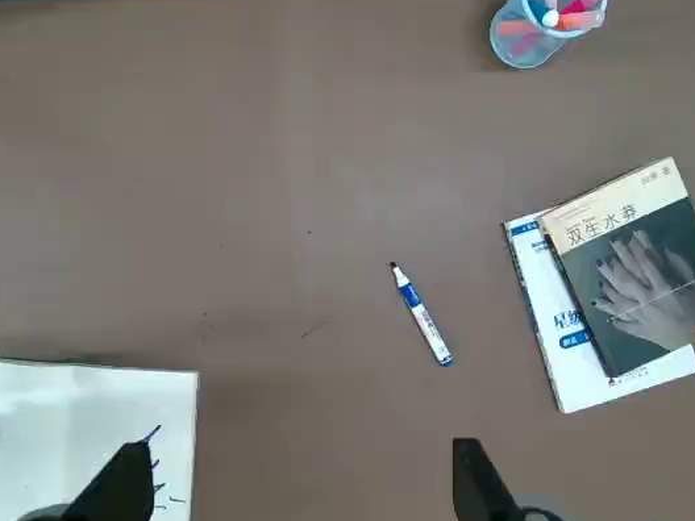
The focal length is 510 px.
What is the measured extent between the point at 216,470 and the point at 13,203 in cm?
39.6

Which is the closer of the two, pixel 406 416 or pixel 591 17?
pixel 591 17

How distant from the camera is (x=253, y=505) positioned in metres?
0.599

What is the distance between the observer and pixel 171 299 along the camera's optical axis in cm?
59.5

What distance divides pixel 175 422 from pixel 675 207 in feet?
2.071

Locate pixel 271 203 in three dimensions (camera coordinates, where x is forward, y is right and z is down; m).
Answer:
(0.601, -0.090, -0.068)

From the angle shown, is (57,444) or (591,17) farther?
(57,444)

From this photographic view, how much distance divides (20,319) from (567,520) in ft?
2.287

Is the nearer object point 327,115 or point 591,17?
point 591,17

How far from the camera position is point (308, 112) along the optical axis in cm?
60.4

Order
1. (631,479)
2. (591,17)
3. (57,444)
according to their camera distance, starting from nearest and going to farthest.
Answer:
1. (591,17)
2. (57,444)
3. (631,479)

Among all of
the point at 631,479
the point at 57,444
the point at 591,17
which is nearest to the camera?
the point at 591,17

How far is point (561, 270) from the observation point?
606mm

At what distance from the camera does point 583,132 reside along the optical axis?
0.620 metres

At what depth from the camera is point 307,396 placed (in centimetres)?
60.2

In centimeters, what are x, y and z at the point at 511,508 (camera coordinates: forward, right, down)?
(10.3, 3.3, 5.0)

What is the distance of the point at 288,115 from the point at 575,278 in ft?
1.264

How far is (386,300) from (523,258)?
16.8cm

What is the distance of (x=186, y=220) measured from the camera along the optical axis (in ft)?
1.956

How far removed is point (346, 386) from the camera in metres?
0.604

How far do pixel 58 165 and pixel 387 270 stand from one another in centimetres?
40.8

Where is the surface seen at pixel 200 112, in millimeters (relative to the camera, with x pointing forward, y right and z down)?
(598, -173, -175)

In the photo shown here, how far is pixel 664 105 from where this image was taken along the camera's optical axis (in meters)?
0.625
